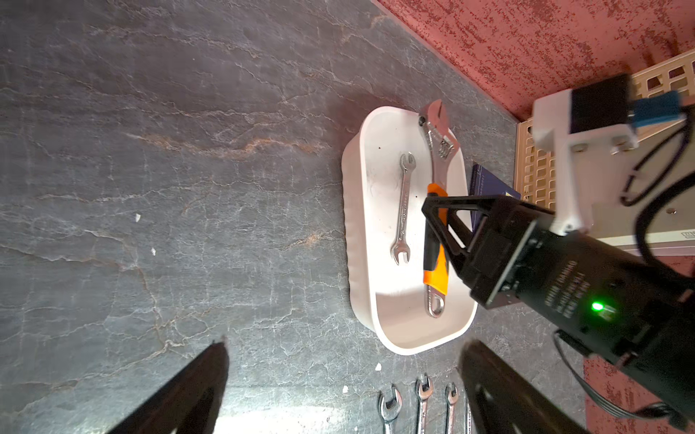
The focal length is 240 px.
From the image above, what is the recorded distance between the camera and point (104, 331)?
0.187m

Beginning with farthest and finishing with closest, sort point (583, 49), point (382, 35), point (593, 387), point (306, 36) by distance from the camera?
1. point (593, 387)
2. point (583, 49)
3. point (382, 35)
4. point (306, 36)

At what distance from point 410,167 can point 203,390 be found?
1.093 ft

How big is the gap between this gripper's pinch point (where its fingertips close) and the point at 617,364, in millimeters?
148

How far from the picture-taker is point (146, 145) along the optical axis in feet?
0.701

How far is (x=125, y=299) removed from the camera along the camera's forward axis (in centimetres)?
19.5

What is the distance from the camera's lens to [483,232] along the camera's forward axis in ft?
0.591

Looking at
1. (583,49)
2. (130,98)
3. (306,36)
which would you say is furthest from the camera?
(583,49)

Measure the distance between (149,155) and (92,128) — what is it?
0.134 ft

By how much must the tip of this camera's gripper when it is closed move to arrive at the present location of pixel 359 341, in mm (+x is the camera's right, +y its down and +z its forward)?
(18, 91, 197)

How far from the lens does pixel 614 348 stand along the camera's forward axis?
0.127 metres

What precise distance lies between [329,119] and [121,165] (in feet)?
0.698

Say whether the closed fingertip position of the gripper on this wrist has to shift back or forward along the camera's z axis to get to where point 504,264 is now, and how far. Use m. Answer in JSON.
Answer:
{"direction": "forward", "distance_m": 0.064}

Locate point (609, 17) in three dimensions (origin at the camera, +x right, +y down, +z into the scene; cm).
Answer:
(39.7, -27.8, 36.4)

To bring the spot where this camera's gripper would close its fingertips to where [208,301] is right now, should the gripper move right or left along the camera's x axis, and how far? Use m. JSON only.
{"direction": "left", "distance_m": 0.124}

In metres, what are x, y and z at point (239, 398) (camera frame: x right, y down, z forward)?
(-0.097, 0.159, 0.225)

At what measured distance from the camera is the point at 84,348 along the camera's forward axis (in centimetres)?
18.1

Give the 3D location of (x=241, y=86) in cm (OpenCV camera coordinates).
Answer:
(-11.0, -12.9, 26.1)

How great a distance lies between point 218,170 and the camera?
240 millimetres

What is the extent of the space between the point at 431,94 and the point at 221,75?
12.74 inches

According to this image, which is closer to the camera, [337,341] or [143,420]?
[143,420]

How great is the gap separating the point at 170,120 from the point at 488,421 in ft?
0.959

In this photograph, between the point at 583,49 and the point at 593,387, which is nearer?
the point at 583,49

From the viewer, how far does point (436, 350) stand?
1.149 ft

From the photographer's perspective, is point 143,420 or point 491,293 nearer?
point 143,420

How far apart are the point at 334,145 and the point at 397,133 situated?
87mm

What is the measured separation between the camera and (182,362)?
20.8 cm
